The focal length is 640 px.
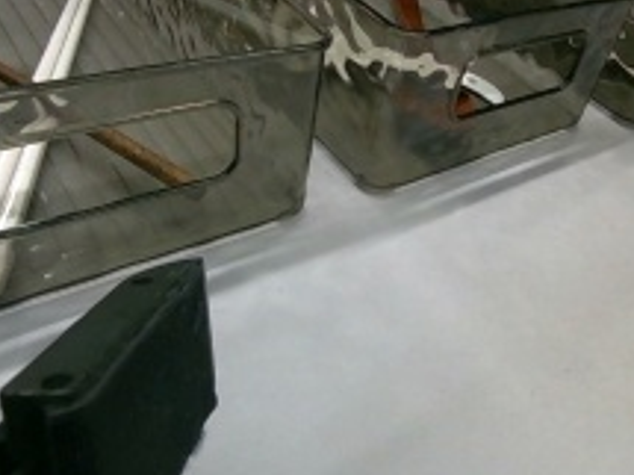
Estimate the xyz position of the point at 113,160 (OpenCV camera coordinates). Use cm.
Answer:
(-8.0, -3.1, 27.1)

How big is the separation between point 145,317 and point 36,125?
11.3cm

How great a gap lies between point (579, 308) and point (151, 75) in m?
0.18

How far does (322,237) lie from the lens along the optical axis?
0.840ft

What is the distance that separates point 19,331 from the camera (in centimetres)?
21.1

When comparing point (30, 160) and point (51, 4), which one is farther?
point (51, 4)

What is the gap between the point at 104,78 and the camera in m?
0.18

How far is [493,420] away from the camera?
20.2 cm

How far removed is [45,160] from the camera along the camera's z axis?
0.876 ft

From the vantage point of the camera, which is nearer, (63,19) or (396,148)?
(396,148)

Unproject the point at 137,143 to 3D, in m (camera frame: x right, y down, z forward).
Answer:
(-0.074, -0.040, 0.283)

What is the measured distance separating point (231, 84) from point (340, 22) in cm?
7.0

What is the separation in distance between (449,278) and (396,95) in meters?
0.07

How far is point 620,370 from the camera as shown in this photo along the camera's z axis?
22.2 centimetres

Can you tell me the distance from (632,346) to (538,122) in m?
0.13

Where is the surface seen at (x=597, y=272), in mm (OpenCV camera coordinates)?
(119, 15, 259)

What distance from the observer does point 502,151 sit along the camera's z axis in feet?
1.03

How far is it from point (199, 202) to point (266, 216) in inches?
1.25

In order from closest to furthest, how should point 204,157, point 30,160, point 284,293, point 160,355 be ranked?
point 160,355 < point 284,293 < point 30,160 < point 204,157

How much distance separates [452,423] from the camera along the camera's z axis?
0.20m

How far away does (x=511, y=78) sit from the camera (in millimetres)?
359

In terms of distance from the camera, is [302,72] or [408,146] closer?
[302,72]

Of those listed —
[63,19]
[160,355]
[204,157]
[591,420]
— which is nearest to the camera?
[160,355]
